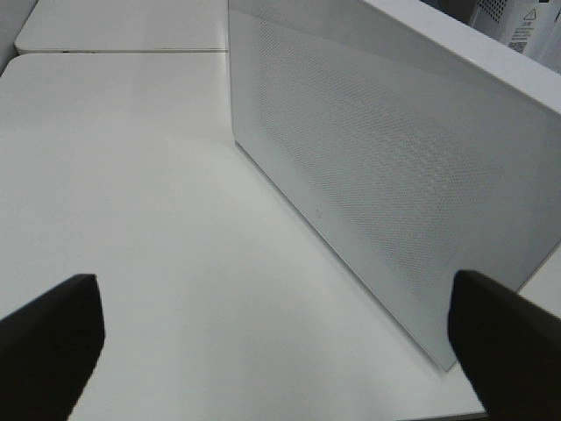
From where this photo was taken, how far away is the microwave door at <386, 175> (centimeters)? 32.0 centimeters.
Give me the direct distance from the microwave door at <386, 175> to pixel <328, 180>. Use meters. 0.080 meters.
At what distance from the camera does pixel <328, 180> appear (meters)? 0.392 meters.
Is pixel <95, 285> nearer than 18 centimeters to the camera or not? Yes.
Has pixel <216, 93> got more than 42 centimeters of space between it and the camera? Yes.
